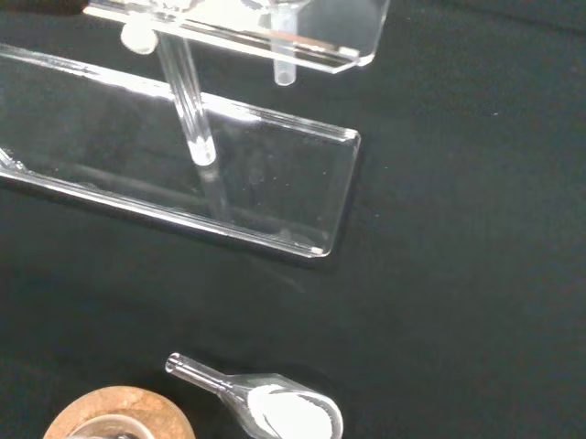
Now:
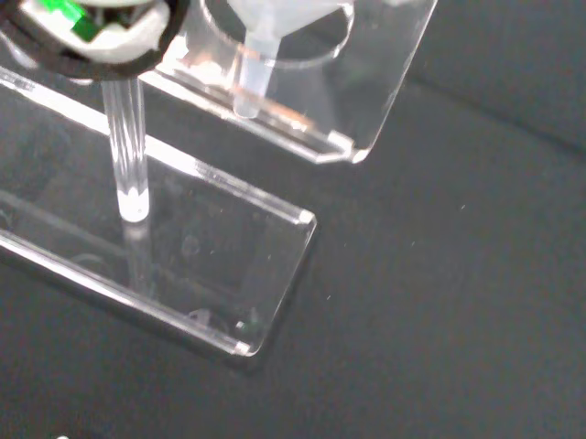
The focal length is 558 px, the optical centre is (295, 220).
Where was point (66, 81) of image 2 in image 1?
[124, 60]
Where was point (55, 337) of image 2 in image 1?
[165, 266]
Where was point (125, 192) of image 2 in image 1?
[194, 141]
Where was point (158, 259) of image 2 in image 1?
[232, 192]
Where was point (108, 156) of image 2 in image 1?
[175, 116]
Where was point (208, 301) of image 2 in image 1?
[279, 218]
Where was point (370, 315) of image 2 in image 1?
[422, 207]
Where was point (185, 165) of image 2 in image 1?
[238, 111]
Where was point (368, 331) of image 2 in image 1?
[422, 220]
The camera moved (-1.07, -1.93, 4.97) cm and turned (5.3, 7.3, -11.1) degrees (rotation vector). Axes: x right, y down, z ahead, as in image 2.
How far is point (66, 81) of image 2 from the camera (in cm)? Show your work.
In image 1: (124, 60)
Lens distortion: small
Corrected for the turn = (124, 60) rotated by (-5.3, -7.3, 11.1) degrees = (79, 71)
Disparity in x = 79 - 66 = 13 px
Pixels from centre = 79 - 295 = -216 px
Depth = (focal length * move right - pixels from centre * move ahead) / disparity = (558 * (-1.07) - (-216) * 4.97) / 13 = (-597.06 - (-1073.52)) / 13 = 476.46 / 13 = 36.7 cm
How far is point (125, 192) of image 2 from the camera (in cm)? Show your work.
In image 1: (194, 141)
Lens distortion: small
Corrected for the turn = (194, 141) rotated by (-5.3, -7.3, 11.1) degrees = (133, 166)
Disparity in y = 166 - 192 = -26 px
Pixels from centre = 166 - 220 = -54 px
Depth = (focal length * move down - pixels from centre * move ahead) / disparity = (558 * (-1.93) - (-54) * 4.97) / (-26) = (-1076.94 - (-268.38)) / (-26) = -808.56 / (-26) = 31.1 cm
